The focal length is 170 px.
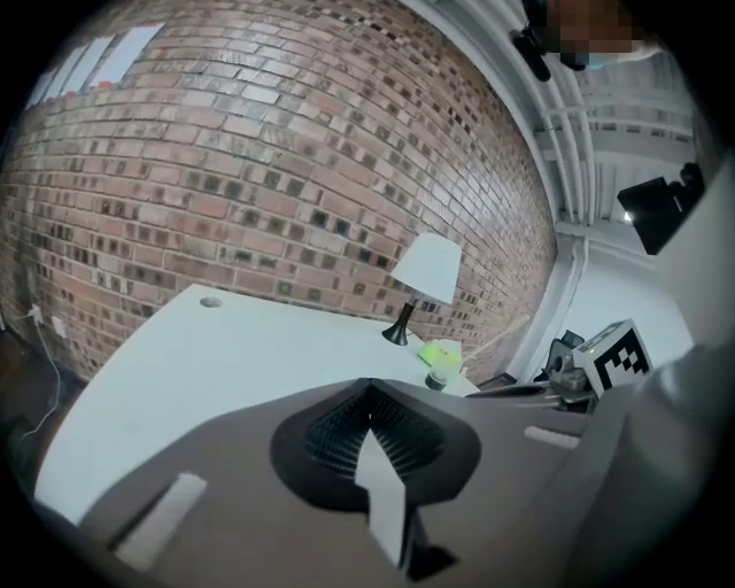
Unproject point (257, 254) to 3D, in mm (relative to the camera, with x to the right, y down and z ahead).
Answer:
(-312, -111, 439)

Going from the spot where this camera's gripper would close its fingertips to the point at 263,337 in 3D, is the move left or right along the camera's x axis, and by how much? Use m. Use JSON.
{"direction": "left", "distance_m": 0.226}

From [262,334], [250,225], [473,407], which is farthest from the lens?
[250,225]

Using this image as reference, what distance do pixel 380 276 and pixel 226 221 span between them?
524 millimetres

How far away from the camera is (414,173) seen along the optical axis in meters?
0.550

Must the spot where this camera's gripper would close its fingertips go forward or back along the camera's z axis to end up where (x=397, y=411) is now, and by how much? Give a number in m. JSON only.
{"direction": "back", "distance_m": 0.036}

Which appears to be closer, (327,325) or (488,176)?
(327,325)

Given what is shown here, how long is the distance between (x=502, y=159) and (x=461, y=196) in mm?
543

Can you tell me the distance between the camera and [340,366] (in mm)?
342

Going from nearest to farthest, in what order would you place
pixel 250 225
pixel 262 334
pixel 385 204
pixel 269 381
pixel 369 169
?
1. pixel 269 381
2. pixel 262 334
3. pixel 250 225
4. pixel 369 169
5. pixel 385 204

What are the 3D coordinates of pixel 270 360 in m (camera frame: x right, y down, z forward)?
(-0.175, 0.120, 0.277)

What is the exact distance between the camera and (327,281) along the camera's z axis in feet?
1.840

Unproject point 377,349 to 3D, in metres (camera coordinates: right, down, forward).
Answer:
(0.027, 0.156, 0.465)

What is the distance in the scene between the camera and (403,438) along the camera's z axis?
2.67 inches

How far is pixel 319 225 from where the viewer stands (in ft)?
1.600

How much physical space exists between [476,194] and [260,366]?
1062 millimetres

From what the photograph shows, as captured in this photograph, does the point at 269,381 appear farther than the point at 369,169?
No

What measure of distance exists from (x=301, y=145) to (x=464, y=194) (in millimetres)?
711

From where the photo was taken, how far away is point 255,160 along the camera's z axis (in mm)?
346

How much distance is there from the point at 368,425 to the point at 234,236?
0.530m

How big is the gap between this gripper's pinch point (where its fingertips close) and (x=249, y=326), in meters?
0.351

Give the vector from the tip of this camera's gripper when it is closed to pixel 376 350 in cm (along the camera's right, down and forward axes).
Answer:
(1.6, 10.5, 35.0)

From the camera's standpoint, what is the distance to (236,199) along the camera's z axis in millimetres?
362

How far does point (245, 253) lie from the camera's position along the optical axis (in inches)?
16.61

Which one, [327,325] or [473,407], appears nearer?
[473,407]

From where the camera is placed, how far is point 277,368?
0.877ft

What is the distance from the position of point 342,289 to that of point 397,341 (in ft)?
0.837
